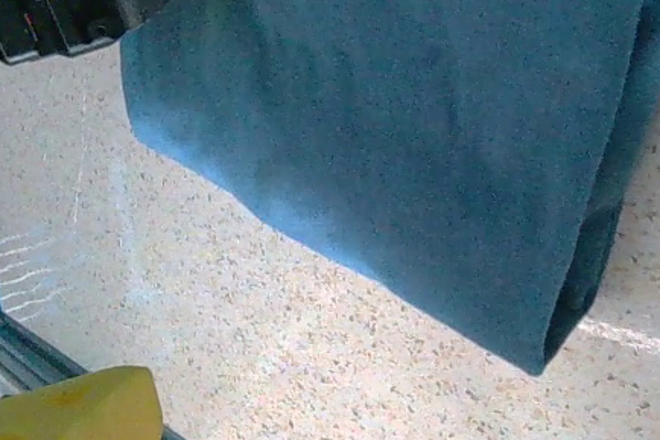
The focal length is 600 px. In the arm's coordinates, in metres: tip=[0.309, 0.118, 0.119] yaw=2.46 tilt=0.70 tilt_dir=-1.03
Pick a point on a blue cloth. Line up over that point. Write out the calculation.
Blue cloth: pixel (415, 67)
Where the gripper would land: (640, 218)
Error right in the picture: about -0.066 m
Error up in the picture: about 0.043 m
Picture right, in the arm's axes = (cos(yaw), sin(yaw)) = (cos(2.46), sin(2.46)) = (-0.777, 0.630)
Picture up, in the arm's axes = (-sin(yaw), cos(yaw)) = (-0.630, -0.777)
Move = error right * picture right + error up * picture up = -0.066 * (-0.777, 0.630) + 0.043 * (-0.630, -0.777) = (0.024, -0.075) m
Target = tip + move = (0.309, 0.118) + (0.024, -0.075) = (0.333, 0.043) m
Distance to move = sqrt(0.024^2 + (-0.075)^2) = 0.079 m
Already lined up (within 0.02 m)? 0.079 >= 0.02, so no
